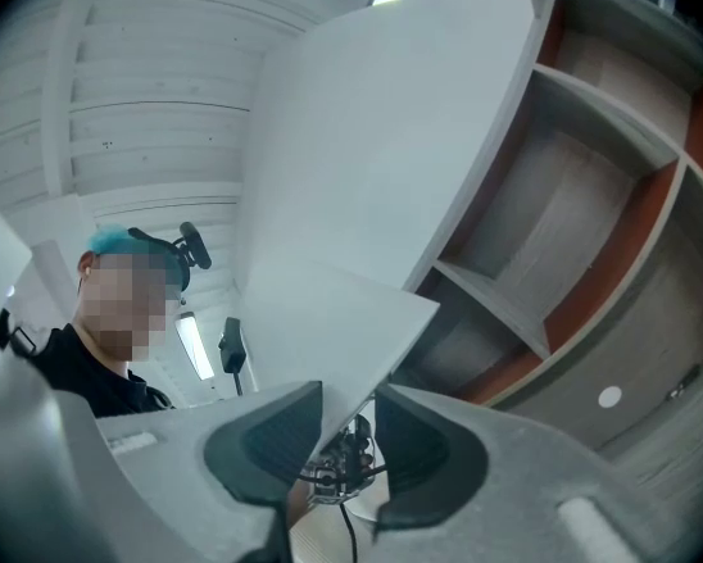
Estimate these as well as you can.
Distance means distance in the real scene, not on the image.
Operator: Point (498, 146) from point (243, 155), distance? No need to be exact.
Robot: 165 centimetres
Operator: Work out which of point (416, 201) and point (243, 155) is closer to the camera.
Robot: point (416, 201)
Operator: What's the distance between point (449, 352) and point (190, 393)? No need to be exact.
Robot: 395 centimetres
